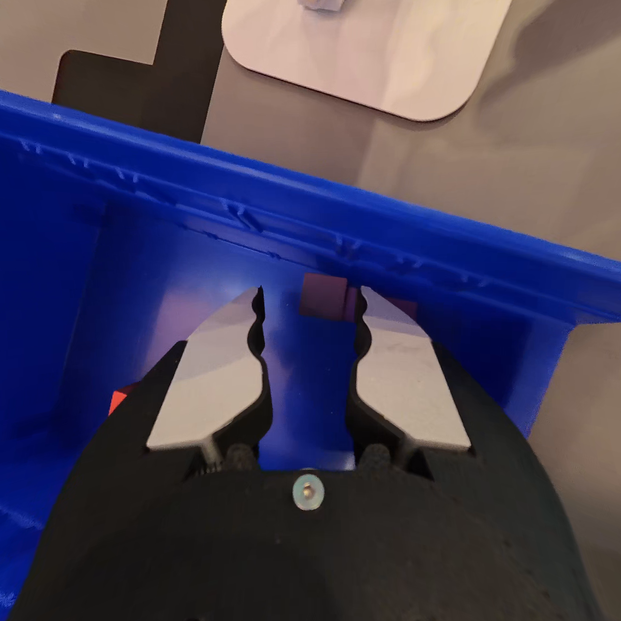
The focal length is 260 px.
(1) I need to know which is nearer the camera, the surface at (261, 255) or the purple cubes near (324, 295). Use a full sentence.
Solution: Of the surface at (261, 255) and the purple cubes near (324, 295), the one in front from the camera's view is the purple cubes near (324, 295).
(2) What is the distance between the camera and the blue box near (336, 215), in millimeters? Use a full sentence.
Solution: The distance from the camera to the blue box near (336, 215) is 82 mm.
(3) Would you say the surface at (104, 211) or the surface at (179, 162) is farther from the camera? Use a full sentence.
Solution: Comparing how far the surface at (104, 211) and the surface at (179, 162) are from the camera, the farther is the surface at (104, 211).
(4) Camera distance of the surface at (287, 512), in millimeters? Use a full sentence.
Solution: Measured from the camera, the surface at (287, 512) is 46 mm away.
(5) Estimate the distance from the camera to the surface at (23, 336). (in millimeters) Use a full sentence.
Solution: From the viewpoint of this photo, the surface at (23, 336) is 166 mm away.
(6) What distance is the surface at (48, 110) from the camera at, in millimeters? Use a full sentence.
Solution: The image puts the surface at (48, 110) at a depth of 80 mm.
